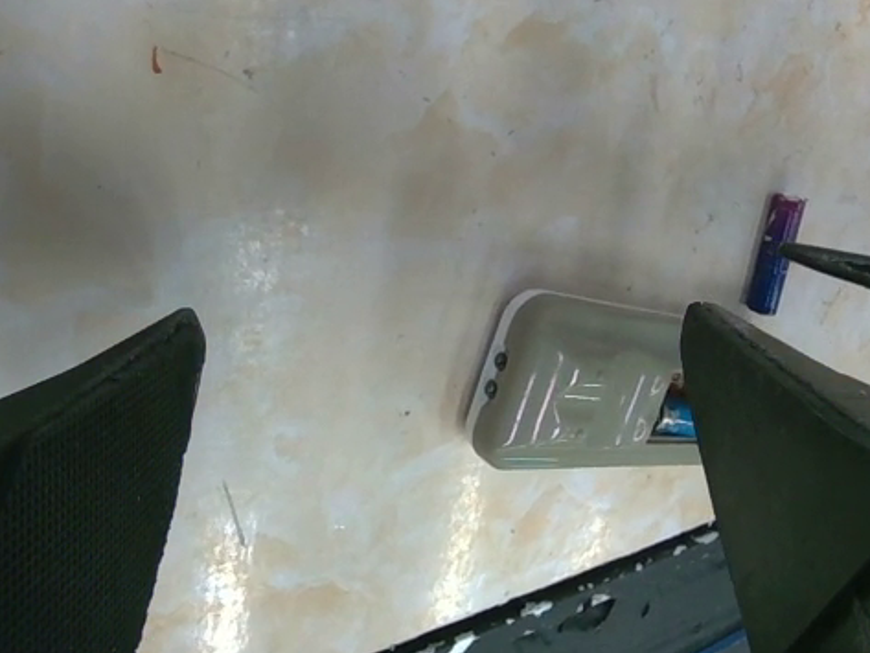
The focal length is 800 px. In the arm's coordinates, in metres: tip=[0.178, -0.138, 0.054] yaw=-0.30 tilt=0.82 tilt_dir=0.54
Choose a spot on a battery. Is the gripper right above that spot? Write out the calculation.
Battery: at (782, 216)
Spot straight below the gripper: (337, 260)
Error right in the picture: about 0.170 m
Error up in the picture: about -0.018 m (measured in the arm's xy plane; from this camera angle, the point appears above the landing spot)
Picture right, in the arm's axes = (cos(yaw), sin(yaw)) = (cos(-0.30), sin(-0.30)) = (0.955, -0.296)
Picture up, in the arm's axes = (-sin(yaw), cos(yaw)) = (0.296, 0.955)
Move = error right * picture right + error up * picture up = 0.170 * (0.955, -0.296) + (-0.018) * (0.296, 0.955) = (0.157, -0.068) m
Target = tip + move = (0.178, -0.138) + (0.157, -0.068) = (0.335, -0.206) m
Length of the move = sqrt(0.157^2 + (-0.068)^2) = 0.171 m
Lined up (within 0.02 m)? 0.171 >= 0.02, so no
